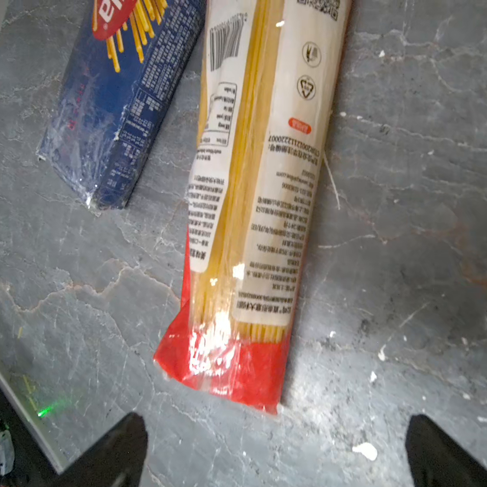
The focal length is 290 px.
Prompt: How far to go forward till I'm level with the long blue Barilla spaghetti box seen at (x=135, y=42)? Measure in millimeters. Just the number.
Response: 163

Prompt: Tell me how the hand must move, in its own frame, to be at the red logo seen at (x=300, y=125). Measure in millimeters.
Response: right: 12 / up: 78 / forward: 98

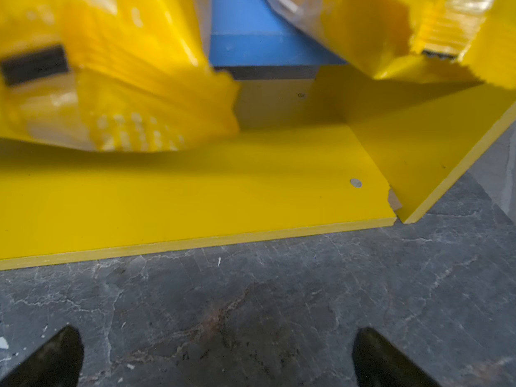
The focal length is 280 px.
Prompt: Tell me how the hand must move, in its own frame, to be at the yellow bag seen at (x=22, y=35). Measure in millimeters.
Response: left: 31 / up: 87 / back: 11

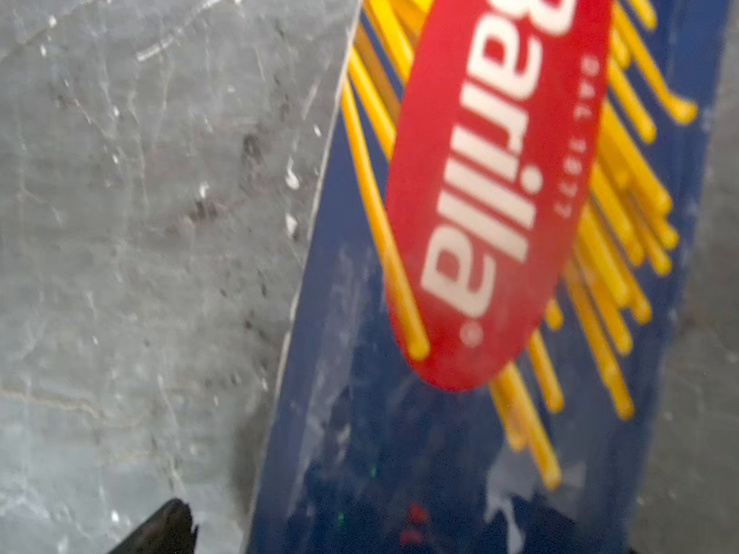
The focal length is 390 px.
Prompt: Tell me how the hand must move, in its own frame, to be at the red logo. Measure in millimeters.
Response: right: 24 / up: 89 / forward: 14

